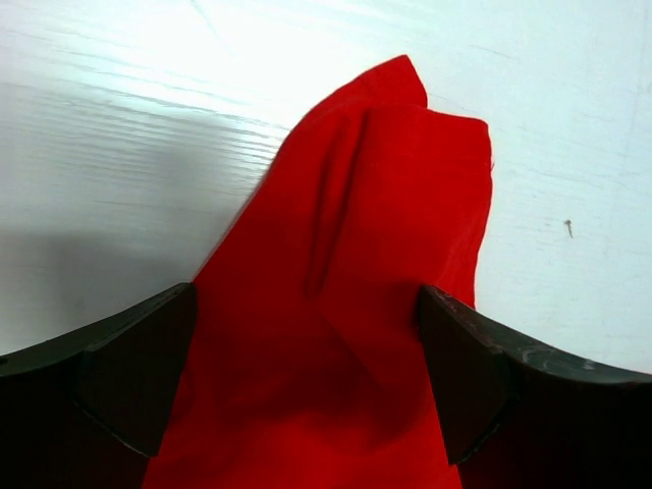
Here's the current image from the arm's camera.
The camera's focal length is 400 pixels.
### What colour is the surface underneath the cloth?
White

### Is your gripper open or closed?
Open

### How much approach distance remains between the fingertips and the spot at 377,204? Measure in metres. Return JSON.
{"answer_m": 0.026}

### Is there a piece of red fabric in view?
Yes, there is a piece of red fabric in view.

